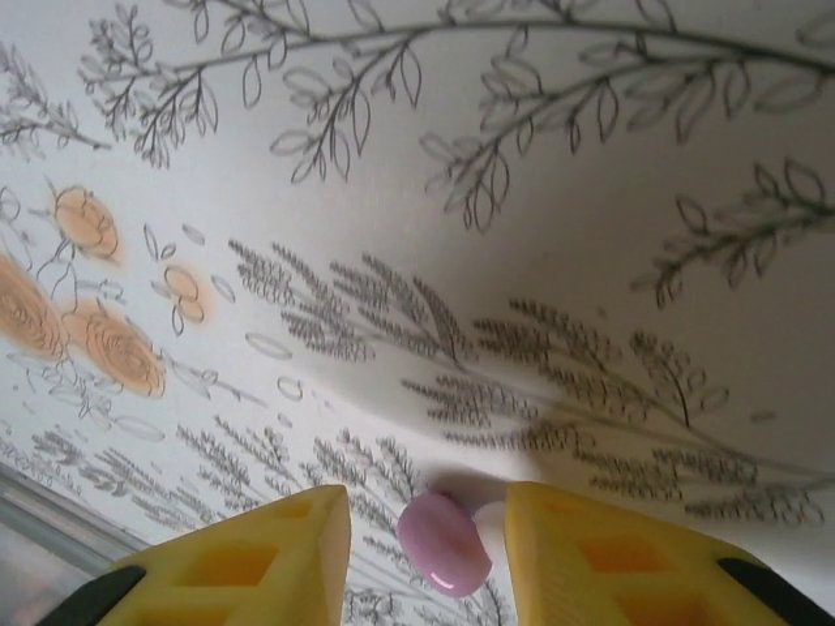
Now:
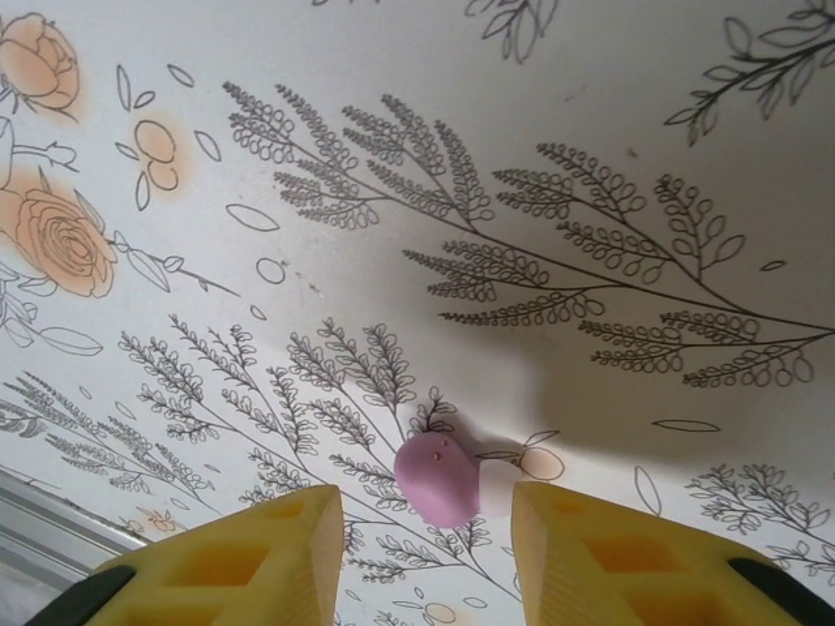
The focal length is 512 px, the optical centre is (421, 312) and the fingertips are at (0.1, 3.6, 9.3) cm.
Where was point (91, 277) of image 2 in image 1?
[148, 382]
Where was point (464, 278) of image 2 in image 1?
[459, 406]
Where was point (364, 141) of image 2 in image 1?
[352, 291]
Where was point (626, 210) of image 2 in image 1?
[604, 359]
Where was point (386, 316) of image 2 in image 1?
[394, 431]
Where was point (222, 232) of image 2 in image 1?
[245, 356]
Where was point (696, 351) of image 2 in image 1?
[694, 486]
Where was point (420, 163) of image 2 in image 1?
[405, 311]
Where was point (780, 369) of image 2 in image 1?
[786, 509]
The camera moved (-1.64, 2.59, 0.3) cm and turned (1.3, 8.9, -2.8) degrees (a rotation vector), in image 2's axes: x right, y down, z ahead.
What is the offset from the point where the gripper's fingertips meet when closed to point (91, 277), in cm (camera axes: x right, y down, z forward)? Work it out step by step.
In image 1: (148, 382)
Lens distortion: small
Corrected for the turn = (148, 382) rotated by (-1.3, -8.9, 2.8) degrees = (31, 385)
Parallax in y = 385 - 277 = 108 px
Pixels from centre = 385 - 312 = 73 px
Depth = (focal length * move down - pixels from centre * move ahead) / parallax = (512 * 2.59 - 73 * 0.3) / 108 = (1326.08 - 21.9) / 108 = 1304.18 / 108 = 12.1 cm
Right of the camera = (x - centre x) * depth / focal length = (91 - 421) * 12.1 / 512 = -7.8 cm
Down from the camera = (y - centre y) * depth / focal length = (277 - 312) * 12.1 / 512 = -0.8 cm
From the fingertips = (right, down, depth) - fingertips = (-7.8, -0.8, 12.1) - (0.1, 3.6, 9.3) = (-7.9, -4.4, 2.8) cm
Is that point where the fingertips would close? no
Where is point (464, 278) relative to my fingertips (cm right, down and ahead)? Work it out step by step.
In image 1: (459, 406)
Lens distortion: small
Corrected for the turn = (459, 406) rotated by (-1.3, -8.9, 2.8) degrees = (374, 418)
Parallax in y = 418 - 278 = 140 px
Pixels from centre = 418 - 312 = 106 px
Depth = (focal length * move down - pixels from centre * move ahead) / parallax = (512 * 2.59 - 106 * 0.3) / 140 = (1326.08 - 31.8) / 140 = 1294.28 / 140 = 9.2 cm
Right of the camera = (x - centre x) * depth / focal length = (464 - 421) * 9.2 / 512 = 0.8 cm
Down from the camera = (y - centre y) * depth / focal length = (278 - 312) * 9.2 / 512 = -0.6 cm
From the fingertips = (right, down, depth) - fingertips = (0.8, -0.6, 9.2) - (0.1, 3.6, 9.3) = (0.7, -4.2, -0.1) cm
Is that point where the fingertips would close? no
